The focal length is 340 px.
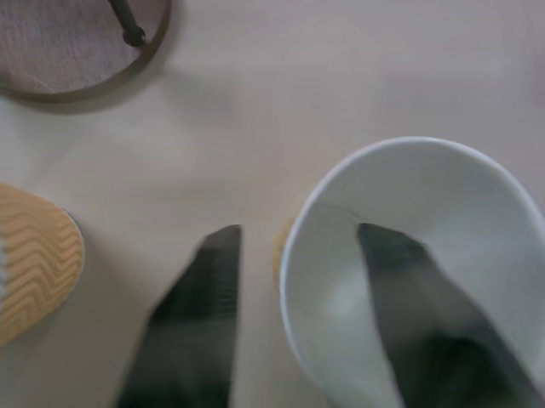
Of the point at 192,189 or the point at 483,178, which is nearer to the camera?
the point at 483,178

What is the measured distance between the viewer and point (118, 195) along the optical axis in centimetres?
15.5

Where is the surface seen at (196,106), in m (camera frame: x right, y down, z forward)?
(-0.035, -0.048, 0.163)

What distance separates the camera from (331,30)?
0.176m

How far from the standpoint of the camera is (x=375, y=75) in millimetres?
178

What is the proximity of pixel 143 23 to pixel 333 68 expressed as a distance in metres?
0.095

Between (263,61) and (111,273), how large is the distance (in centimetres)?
12.6

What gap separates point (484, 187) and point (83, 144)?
0.160 metres

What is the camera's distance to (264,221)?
16.2 cm

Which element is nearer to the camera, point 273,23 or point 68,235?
point 68,235

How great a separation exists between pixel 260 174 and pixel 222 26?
0.254ft

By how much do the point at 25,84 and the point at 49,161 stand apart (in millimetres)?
35

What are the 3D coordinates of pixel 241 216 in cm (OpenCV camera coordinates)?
(-1.3, 0.6, 16.1)

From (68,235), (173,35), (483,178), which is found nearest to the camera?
(483,178)

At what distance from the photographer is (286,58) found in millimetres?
171

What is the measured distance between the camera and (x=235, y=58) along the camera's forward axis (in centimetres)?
16.7

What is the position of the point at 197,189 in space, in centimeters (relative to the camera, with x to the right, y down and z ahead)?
(-3.3, -0.7, 16.0)

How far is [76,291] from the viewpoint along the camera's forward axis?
0.484ft

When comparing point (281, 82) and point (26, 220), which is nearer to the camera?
point (26, 220)

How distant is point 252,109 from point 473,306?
0.431 feet

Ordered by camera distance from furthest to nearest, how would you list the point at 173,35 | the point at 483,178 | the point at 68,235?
the point at 173,35 → the point at 68,235 → the point at 483,178

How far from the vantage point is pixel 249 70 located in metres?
0.168

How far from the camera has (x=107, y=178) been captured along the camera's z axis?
0.156 meters
